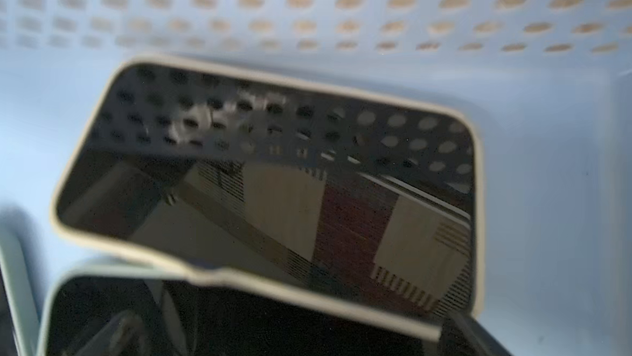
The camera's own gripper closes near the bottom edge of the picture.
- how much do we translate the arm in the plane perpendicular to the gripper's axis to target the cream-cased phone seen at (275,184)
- left by 0.008 meters / up by 0.008 meters
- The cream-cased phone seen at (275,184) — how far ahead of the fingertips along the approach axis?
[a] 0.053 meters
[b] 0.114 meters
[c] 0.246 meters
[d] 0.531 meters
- a
